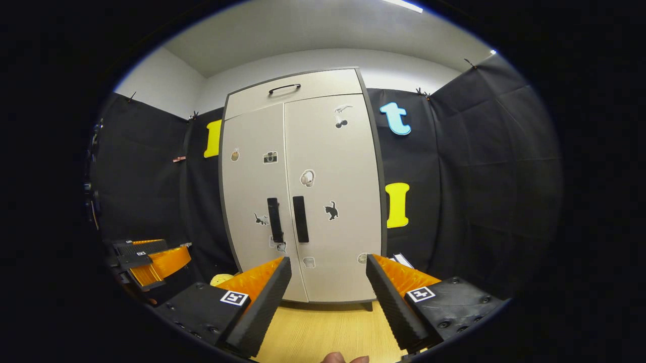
how far away is pixel column 202, row 217 from the camera in this shot
[cm] Reply in plain English.
That's 95.0 cm.

How far into the scene is pixel column 431, row 174, counting from the camera? [cm] Reply in plain English.
About 93.9 cm from the camera.

What's the camera depth reading for pixel column 359, row 141? [cm] Reply in plain English.
It's roughly 43.9 cm from the lens.

How far into the scene is the beige shoe cabinet at column 303, row 191, counting from the camera? [cm] Reply in plain English.
Around 44.7 cm.

Say which is more distant from the camera: pixel column 336, row 99 or pixel column 411, row 92. Reply in plain English.
Pixel column 411, row 92 lies farther out.

